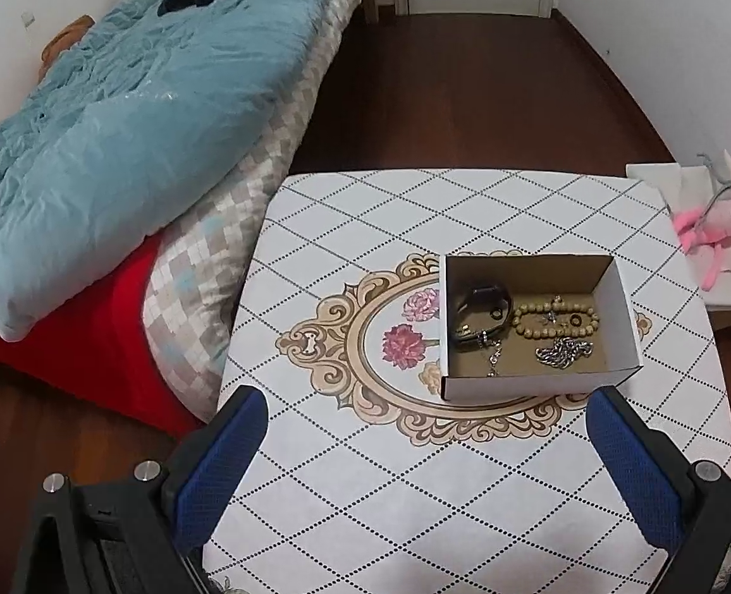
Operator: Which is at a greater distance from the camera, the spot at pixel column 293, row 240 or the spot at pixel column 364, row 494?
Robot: the spot at pixel column 293, row 240
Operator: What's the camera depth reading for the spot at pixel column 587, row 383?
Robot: 30.0 cm
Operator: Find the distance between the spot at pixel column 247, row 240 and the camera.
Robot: 52.6 cm
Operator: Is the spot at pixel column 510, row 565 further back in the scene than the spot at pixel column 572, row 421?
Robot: no
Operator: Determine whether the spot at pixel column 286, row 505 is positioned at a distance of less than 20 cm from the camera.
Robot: no
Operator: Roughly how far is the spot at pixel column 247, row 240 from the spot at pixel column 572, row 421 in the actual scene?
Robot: 46.1 cm
